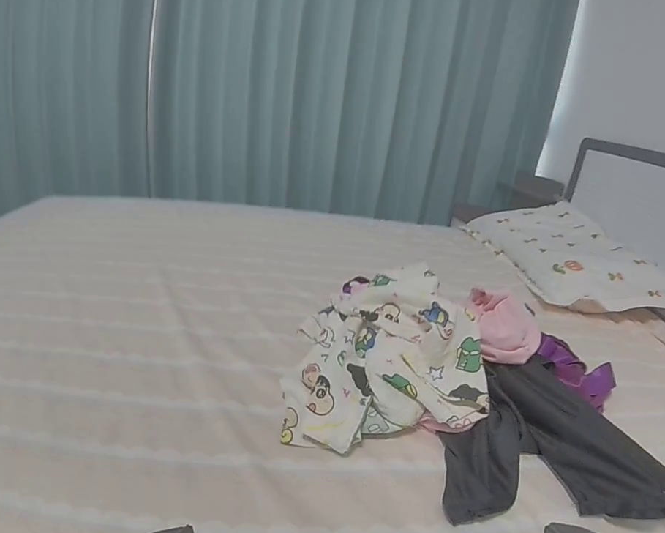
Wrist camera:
Operator: Estimate how far from the lens pixel (x=257, y=81) is. Measure in m. No need to be exact. Tell me briefly.
Robot: Roughly 1.48 m.
Operator: Pixel (x=630, y=472) closer than pixel (x=20, y=280)? Answer yes or no.
Robot: yes
Operator: So how far away from us is pixel (x=553, y=418) in this picture? Measure in m. No need to be exact. Tell me briefly.
Robot: Its depth is about 0.37 m.
Operator: how much further is pixel (x=556, y=78) than pixel (x=162, y=400) from the cam
Measure in m. No need to be exact. Tell me briefly.
Robot: Approximately 1.08 m.
Operator: Tell me how far into the scene pixel (x=622, y=36) sits, measured from the camera. Measure in m. No need to be exact. Tell me briefly.
Robot: It's 1.09 m away.
Operator: Judging from the image, how far is pixel (x=622, y=36) from pixel (x=556, y=78)? Measure in m. No need to be exact. Tell me briefly.
Robot: It comes to 0.39 m.
